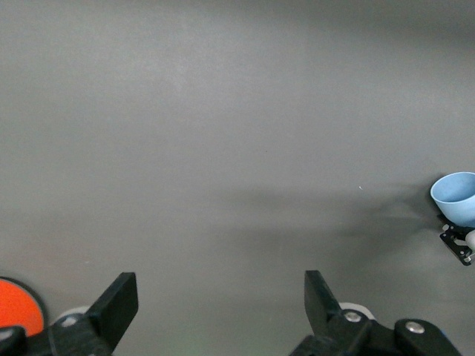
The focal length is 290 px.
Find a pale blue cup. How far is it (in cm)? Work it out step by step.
Pixel: (453, 192)
Edge pixels: (452, 173), (452, 222)
Apparent size = 222 - 173 = 49 px
Actual size ≈ 8.8 cm
Distance = focal length · actual size / apparent size = 290 · 8.8 / 49 = 52.1 cm
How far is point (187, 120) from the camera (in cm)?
51.1
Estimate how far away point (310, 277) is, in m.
0.140
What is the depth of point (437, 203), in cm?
51.1
